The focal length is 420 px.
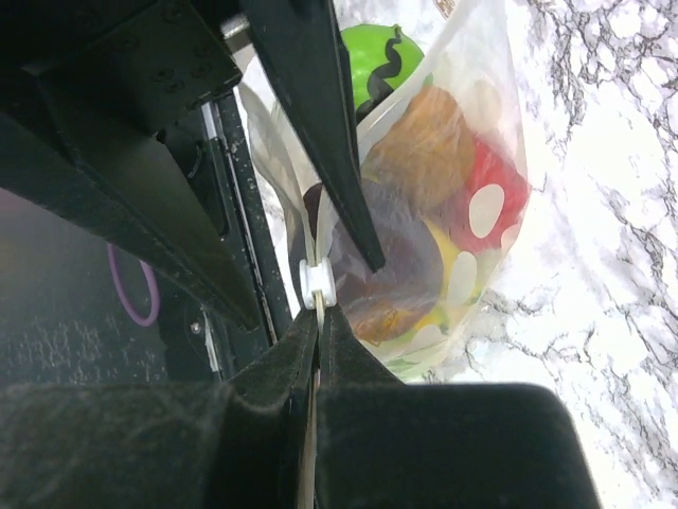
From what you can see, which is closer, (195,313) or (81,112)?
(81,112)

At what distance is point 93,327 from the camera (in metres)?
0.480

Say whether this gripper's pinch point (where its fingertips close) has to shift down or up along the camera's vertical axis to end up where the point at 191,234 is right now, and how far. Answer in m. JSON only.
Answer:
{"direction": "up", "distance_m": 0.026}

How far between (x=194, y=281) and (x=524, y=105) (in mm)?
345

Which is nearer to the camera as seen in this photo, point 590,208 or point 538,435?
point 538,435

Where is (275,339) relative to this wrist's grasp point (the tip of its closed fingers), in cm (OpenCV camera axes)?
(-5.9, 6.2, 26.3)

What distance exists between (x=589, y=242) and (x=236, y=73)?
0.309m

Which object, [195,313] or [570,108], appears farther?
[195,313]

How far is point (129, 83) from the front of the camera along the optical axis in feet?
0.385

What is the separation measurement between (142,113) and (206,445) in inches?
5.00

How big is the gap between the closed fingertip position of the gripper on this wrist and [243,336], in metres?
0.292

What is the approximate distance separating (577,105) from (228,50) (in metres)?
0.329

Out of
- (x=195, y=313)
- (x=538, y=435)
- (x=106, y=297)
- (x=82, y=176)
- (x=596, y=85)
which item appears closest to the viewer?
(x=538, y=435)

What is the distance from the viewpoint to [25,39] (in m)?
0.092

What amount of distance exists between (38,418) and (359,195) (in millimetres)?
93

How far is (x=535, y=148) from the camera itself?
35.5 cm

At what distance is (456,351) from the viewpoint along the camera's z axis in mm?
355

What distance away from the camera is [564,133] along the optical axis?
34.8 cm

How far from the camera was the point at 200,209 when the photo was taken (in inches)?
5.56

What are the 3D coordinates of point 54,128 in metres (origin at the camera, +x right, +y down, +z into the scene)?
(-0.062, -0.028, 0.089)

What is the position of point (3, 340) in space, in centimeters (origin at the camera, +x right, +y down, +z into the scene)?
(-43.6, 10.8, 53.0)

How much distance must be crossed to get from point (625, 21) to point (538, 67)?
2.89 inches

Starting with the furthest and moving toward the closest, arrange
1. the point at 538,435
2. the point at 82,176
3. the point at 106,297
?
the point at 106,297
the point at 82,176
the point at 538,435

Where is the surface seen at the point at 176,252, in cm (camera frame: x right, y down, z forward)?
(-4.5, -0.1, 11.2)

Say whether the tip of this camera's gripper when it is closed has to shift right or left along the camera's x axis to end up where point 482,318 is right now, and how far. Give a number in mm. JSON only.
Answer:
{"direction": "right", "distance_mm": 125}

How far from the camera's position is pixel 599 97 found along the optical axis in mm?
343

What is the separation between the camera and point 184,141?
0.443 metres
